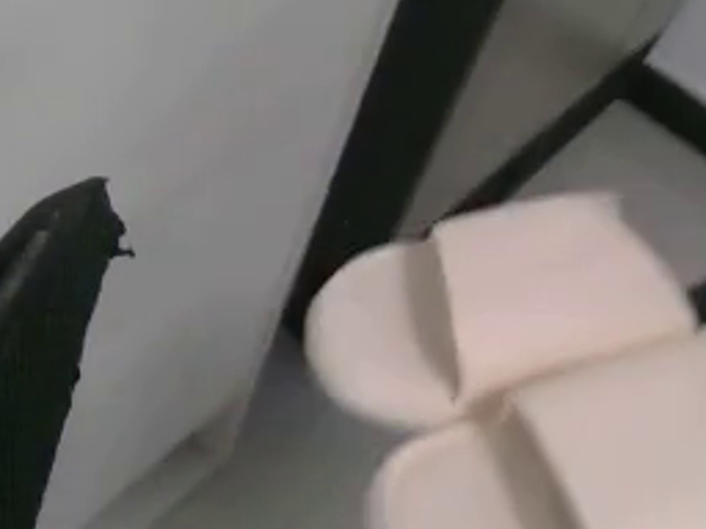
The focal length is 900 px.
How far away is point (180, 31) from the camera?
0.815 feet

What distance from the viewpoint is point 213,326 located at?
0.354 meters

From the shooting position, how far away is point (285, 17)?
29.0 cm

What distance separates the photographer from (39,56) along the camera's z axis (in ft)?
0.683

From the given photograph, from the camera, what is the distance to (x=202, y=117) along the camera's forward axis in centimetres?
27.6

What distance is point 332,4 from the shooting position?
0.310 m

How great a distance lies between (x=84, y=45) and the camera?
219 millimetres

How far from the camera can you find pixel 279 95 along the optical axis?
12.12 inches
